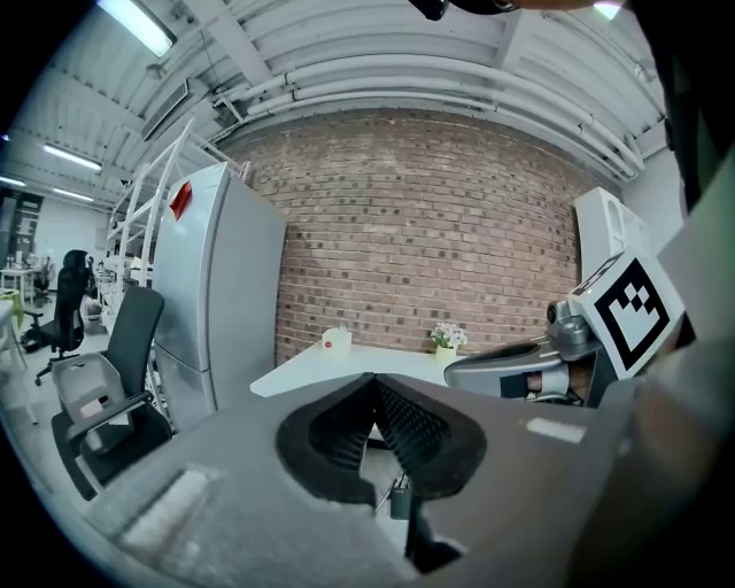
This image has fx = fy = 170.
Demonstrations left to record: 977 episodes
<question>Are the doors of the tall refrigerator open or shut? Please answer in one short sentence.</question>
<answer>The refrigerator doors are shut.</answer>
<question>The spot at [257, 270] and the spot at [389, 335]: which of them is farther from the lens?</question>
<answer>spot at [389, 335]</answer>
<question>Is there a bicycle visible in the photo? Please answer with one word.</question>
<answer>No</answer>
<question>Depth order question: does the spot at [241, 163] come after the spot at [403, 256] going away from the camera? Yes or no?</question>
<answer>Yes.</answer>
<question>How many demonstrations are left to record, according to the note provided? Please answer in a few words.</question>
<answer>977 episodes</answer>
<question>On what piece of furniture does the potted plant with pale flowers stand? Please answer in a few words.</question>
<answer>On the white table</answer>
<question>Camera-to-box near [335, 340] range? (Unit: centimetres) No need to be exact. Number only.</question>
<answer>78</answer>
